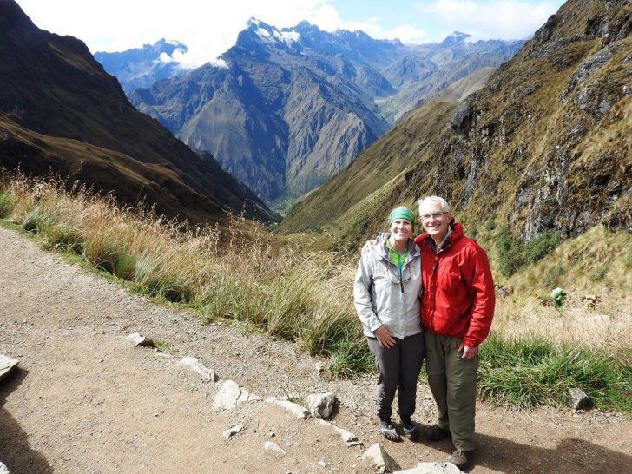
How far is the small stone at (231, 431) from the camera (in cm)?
391.6
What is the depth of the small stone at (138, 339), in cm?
542.6
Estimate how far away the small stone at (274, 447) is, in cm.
374.2
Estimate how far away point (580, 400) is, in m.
4.941
